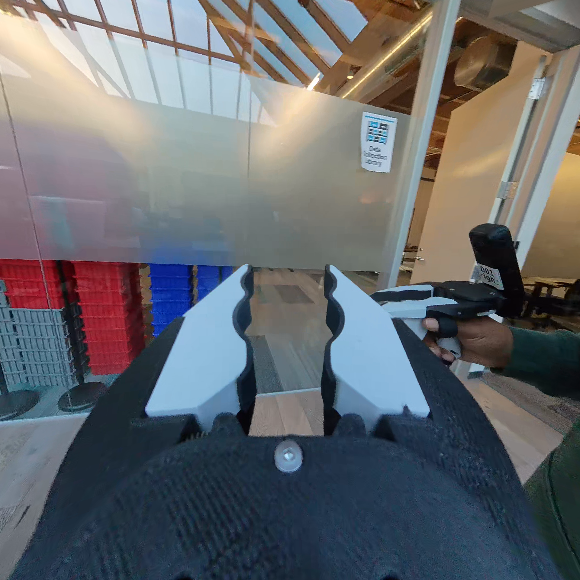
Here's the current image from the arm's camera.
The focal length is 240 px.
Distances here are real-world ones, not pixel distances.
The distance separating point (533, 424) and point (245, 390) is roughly 254.3 cm.
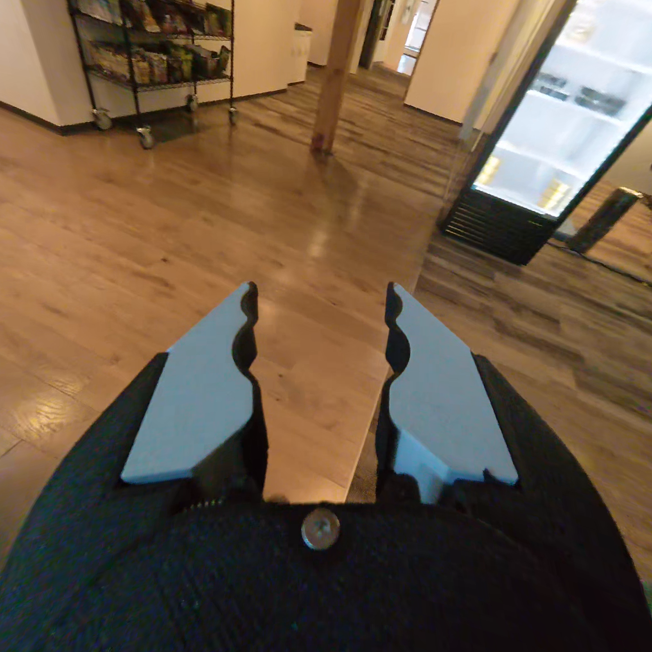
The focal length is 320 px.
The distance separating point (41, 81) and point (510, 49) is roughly 600.1 cm.
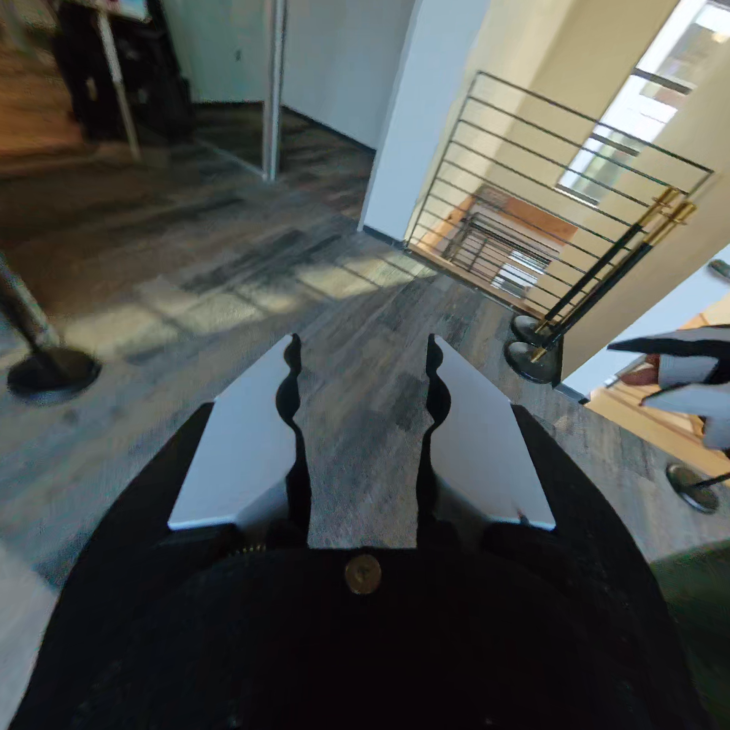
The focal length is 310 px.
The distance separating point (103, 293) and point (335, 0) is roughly 413.2 cm.
